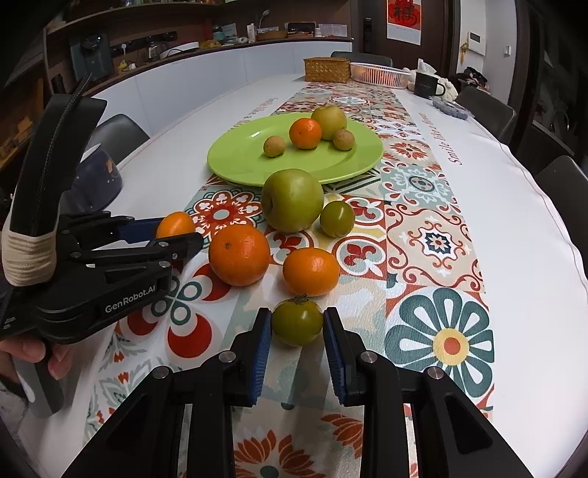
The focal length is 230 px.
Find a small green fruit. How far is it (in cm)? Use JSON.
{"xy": [336, 218], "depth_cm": 16.1}
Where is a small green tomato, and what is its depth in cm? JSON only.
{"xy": [297, 322], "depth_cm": 10.8}
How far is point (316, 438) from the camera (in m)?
0.092
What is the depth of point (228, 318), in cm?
14.0
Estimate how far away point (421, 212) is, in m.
0.193
